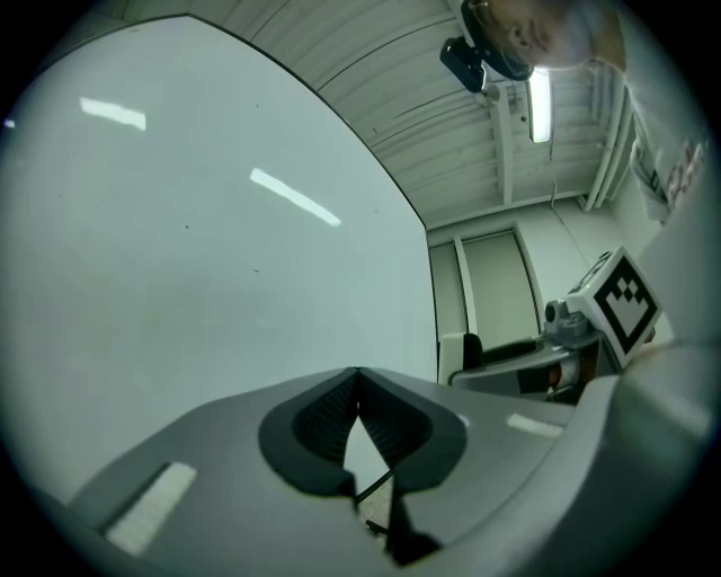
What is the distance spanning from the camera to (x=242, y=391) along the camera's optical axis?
123 millimetres

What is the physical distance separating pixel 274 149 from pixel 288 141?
40 millimetres

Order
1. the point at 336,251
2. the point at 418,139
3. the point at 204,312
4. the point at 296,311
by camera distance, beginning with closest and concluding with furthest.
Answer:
1. the point at 204,312
2. the point at 296,311
3. the point at 336,251
4. the point at 418,139

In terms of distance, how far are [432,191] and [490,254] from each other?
96.7 cm

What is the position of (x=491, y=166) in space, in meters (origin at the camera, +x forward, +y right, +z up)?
(1.200, 1.279, 1.179)

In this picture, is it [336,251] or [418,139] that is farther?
[418,139]

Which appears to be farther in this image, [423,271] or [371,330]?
[423,271]

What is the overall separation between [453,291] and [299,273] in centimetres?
189.7

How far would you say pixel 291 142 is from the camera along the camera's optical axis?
208 millimetres

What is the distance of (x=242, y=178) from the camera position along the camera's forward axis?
15.1 centimetres

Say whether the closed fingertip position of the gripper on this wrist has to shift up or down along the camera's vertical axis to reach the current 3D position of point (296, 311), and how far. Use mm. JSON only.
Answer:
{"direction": "up", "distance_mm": 25}

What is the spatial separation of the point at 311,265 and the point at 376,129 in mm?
1563

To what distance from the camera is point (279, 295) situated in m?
0.17

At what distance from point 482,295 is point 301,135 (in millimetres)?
1955

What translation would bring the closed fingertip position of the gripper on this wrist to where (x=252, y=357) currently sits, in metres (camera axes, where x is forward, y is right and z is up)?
(0.029, -0.110, -0.014)

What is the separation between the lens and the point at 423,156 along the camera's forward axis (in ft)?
4.20

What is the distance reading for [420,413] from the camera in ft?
0.17

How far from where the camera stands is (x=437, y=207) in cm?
181.7

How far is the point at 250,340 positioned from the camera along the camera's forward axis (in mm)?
141

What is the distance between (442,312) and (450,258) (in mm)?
659

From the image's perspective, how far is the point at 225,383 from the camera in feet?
0.37

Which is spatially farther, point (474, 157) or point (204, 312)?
point (474, 157)

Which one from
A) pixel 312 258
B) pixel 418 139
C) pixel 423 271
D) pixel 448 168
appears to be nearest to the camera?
pixel 312 258

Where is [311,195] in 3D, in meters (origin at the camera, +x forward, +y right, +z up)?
(0.231, -0.073, 0.137)

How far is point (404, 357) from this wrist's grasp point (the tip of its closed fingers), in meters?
0.29

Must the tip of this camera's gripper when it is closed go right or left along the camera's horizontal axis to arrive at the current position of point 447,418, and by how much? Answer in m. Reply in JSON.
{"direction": "right", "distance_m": 0.022}

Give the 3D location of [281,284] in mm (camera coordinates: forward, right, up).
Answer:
(177, -87, 3)
